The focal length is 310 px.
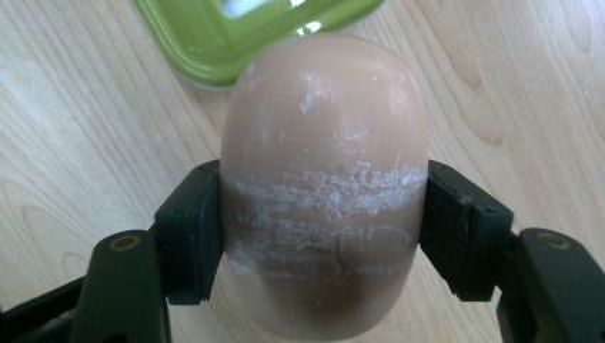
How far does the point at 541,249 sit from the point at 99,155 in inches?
6.65

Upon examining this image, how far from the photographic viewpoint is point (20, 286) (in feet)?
0.516

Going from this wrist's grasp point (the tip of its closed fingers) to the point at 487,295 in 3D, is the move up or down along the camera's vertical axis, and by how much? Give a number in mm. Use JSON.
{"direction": "down", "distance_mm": 20}

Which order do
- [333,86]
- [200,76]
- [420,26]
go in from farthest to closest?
[420,26], [200,76], [333,86]

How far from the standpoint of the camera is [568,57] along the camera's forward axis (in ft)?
0.496

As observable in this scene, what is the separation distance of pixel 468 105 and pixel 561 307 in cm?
12.5

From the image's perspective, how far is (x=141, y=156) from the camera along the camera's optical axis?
14.8 cm

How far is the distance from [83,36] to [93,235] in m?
0.094

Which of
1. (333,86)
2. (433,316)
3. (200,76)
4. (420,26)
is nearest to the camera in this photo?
(333,86)

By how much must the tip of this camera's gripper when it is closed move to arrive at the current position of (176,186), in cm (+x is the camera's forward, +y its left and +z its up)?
(3.9, 7.0, 0.1)

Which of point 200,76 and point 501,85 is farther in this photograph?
point 501,85

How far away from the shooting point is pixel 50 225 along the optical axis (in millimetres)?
151

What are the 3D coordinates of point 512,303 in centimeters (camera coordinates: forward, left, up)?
(6.4, -4.4, -2.7)

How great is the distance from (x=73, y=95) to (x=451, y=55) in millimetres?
178

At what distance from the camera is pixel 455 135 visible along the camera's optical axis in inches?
6.13

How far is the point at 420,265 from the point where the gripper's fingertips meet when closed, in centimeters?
9.0

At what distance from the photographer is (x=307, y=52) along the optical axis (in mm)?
65

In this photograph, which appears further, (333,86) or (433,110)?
(433,110)

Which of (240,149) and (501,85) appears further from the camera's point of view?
(501,85)

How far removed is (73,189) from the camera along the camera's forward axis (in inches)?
5.85

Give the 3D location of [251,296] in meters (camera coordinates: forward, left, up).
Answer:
(0.081, 0.013, -0.033)

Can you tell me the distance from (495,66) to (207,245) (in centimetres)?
15.7

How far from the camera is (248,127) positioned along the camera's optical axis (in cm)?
6.7

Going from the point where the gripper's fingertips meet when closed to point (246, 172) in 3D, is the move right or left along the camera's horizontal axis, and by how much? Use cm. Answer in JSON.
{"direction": "left", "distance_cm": 2.1}

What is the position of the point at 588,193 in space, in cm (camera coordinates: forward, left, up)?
(16.6, -15.5, -1.1)

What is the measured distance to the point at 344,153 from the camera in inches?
2.44
